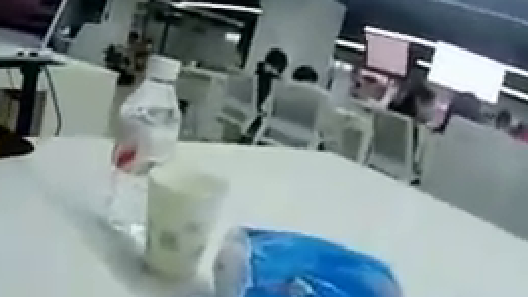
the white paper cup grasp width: 5.5 cm
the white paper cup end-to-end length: 9.9 cm
